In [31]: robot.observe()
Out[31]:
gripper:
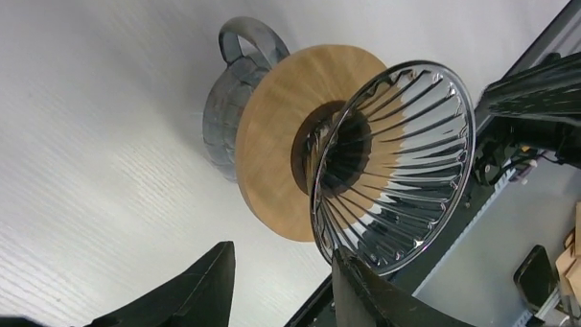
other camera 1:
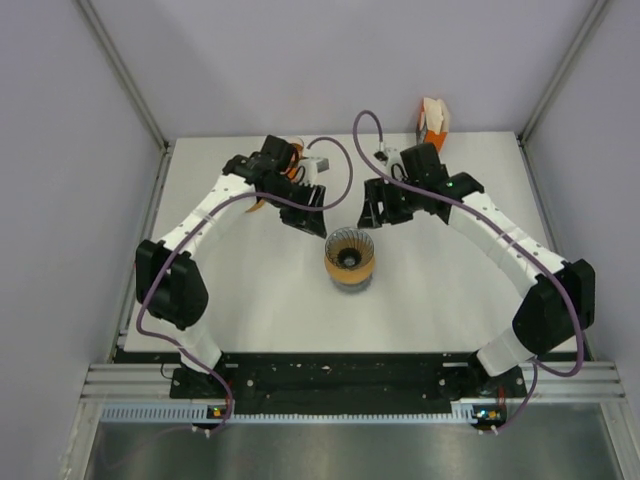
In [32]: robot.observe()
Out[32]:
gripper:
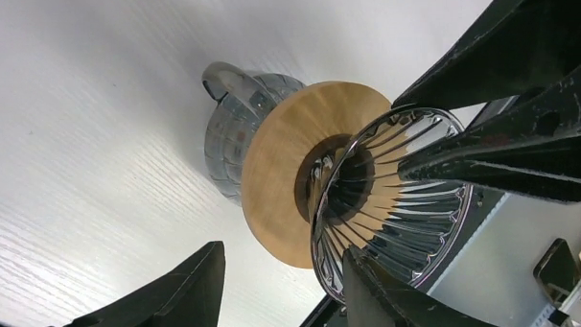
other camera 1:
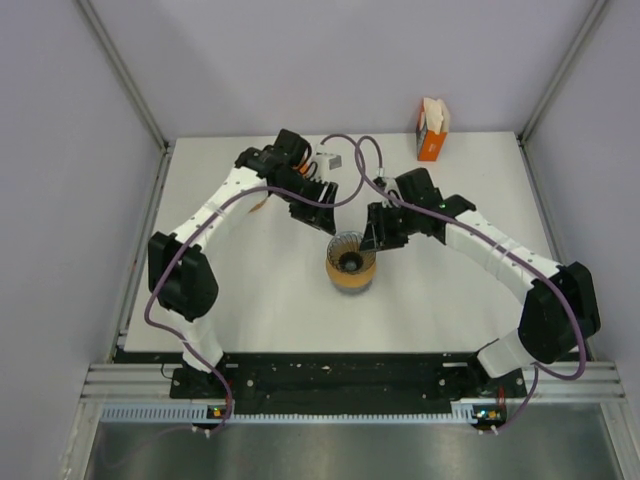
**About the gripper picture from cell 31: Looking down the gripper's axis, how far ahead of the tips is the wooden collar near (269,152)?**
Estimated 0.074m.

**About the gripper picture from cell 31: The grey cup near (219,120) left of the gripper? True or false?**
true

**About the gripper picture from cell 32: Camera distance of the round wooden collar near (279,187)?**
It's about 0.215m away.

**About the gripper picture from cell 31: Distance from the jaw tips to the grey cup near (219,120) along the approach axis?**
Close to 0.158m.

